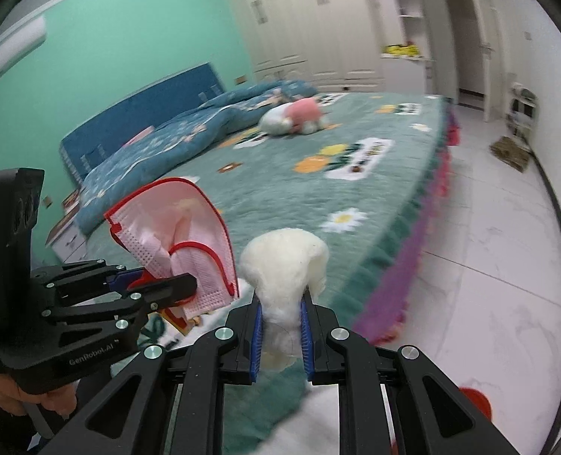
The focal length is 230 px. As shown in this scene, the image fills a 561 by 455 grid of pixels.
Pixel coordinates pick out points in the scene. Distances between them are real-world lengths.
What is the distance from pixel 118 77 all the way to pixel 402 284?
2.519 meters

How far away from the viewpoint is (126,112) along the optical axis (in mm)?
1558

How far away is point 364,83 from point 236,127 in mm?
1518

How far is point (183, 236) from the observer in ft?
0.527

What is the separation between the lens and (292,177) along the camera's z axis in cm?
55.5

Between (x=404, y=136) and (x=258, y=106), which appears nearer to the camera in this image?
(x=404, y=136)

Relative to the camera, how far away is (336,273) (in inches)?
11.71

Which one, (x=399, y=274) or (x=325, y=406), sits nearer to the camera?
(x=325, y=406)

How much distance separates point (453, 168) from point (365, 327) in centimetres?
153.8

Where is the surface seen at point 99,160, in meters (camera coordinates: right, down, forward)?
(-1.571, -0.599, 1.497)

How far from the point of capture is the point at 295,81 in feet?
4.529

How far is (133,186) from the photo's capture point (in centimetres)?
83.8

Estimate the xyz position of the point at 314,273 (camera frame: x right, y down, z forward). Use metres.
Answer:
(0.017, 0.023, 0.113)

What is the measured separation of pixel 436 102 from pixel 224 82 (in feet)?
7.541

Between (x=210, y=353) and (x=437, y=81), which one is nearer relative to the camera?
(x=210, y=353)

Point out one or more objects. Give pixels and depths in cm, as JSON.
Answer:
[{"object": "white cotton wad", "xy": [284, 263], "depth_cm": 11.3}]

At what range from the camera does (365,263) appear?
0.987ft

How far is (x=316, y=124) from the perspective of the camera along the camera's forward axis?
30.36 inches
